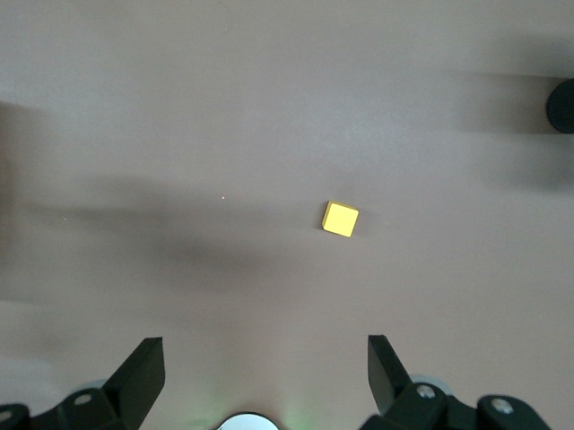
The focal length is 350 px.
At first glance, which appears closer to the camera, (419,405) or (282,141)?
(419,405)

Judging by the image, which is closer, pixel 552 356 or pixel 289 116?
pixel 289 116

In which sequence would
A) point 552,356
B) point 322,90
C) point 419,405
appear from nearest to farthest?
1. point 419,405
2. point 322,90
3. point 552,356

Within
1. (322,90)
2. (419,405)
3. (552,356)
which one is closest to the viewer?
(419,405)

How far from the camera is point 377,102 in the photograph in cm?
61.9

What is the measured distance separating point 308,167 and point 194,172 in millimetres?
215

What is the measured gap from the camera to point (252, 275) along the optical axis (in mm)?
680

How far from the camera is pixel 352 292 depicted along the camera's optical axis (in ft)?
2.225

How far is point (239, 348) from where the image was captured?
0.707 metres

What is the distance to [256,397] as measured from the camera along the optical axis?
724 mm

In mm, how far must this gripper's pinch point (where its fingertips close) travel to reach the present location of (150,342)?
52

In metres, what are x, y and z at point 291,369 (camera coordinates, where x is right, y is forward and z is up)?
(0.004, 0.710, -0.315)

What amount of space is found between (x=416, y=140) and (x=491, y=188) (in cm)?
16.7

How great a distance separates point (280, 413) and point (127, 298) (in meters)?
0.397

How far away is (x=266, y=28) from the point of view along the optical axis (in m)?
0.605

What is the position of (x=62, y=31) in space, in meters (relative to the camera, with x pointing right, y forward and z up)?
(-0.408, 0.618, 0.333)

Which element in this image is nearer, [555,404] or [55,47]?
[55,47]

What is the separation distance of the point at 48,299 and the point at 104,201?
24.6 cm

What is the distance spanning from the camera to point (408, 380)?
11.4 cm

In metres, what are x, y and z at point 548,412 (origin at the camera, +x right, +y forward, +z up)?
(0.528, 0.703, -0.401)

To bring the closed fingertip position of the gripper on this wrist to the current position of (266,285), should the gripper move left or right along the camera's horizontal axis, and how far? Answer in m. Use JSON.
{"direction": "left", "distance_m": 0.033}

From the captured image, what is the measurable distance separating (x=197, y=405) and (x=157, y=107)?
0.614 metres

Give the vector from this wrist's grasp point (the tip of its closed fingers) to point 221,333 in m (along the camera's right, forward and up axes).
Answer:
(-0.128, 0.540, -0.179)

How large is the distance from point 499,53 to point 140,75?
63.7cm

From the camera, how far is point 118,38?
0.617 metres

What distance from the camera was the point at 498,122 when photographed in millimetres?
616

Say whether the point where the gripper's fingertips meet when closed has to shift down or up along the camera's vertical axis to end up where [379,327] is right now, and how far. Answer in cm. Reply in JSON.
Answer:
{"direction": "down", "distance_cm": 16.1}
